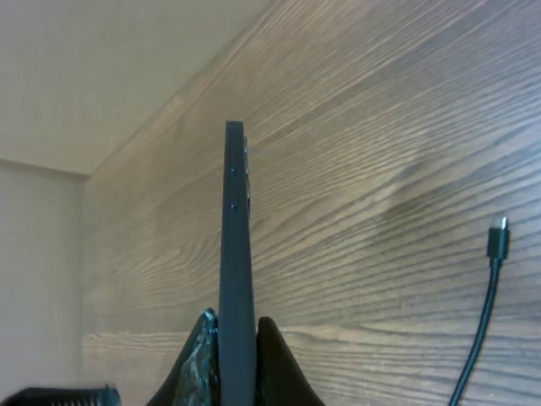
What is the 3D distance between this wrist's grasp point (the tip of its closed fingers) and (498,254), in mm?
218

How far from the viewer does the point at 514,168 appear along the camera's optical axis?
0.249 m

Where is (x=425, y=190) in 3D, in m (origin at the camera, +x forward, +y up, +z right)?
(0.290, 0.010, 0.119)

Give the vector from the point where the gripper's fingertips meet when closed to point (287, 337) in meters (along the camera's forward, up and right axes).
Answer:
(0.280, -0.103, 0.023)

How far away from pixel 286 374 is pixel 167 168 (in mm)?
560

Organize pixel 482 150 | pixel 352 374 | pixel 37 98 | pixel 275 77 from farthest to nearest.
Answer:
1. pixel 37 98
2. pixel 275 77
3. pixel 352 374
4. pixel 482 150

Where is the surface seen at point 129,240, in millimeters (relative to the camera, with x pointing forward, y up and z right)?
(673, -71, -267)

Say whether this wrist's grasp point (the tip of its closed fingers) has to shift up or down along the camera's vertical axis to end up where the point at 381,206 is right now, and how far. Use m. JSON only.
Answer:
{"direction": "up", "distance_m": 0.031}

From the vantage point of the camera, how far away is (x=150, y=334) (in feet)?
1.905

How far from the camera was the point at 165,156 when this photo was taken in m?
0.599

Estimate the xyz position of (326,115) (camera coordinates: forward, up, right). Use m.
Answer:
(0.366, 0.086, 0.055)

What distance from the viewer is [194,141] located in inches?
21.19

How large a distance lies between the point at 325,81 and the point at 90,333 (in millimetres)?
730

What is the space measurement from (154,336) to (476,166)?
50.8cm

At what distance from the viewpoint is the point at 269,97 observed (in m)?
0.428

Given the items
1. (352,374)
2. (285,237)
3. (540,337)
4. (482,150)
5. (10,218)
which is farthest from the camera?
(10,218)

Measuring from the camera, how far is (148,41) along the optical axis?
0.479 meters

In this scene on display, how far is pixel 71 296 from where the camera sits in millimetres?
833

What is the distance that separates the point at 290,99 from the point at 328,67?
5.5 centimetres

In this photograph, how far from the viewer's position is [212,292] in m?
0.473

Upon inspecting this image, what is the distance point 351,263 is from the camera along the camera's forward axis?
0.330m

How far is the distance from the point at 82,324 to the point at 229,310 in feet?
2.925

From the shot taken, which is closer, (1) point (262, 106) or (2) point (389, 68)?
(2) point (389, 68)

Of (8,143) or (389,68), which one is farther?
(8,143)

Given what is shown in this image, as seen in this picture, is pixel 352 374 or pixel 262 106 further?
pixel 262 106

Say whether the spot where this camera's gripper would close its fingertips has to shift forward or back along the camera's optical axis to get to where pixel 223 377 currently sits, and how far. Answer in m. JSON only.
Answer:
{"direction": "back", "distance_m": 0.031}

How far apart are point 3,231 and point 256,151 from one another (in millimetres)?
662
